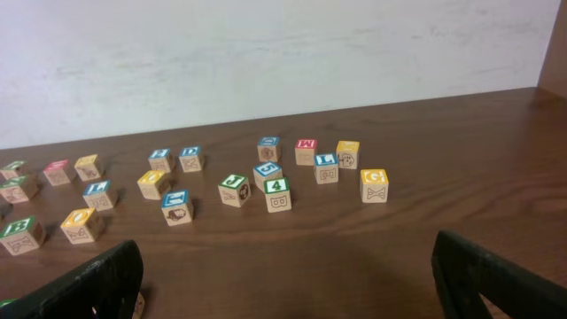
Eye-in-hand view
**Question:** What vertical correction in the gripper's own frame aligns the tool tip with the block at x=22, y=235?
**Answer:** Down by 15 centimeters.

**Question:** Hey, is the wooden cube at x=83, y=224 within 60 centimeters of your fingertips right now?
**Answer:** Yep.

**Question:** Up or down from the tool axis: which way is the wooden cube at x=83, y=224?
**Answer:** Down.

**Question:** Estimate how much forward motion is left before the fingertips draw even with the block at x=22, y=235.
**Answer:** ~20 centimeters.

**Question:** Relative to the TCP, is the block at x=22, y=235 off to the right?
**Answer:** Nope.

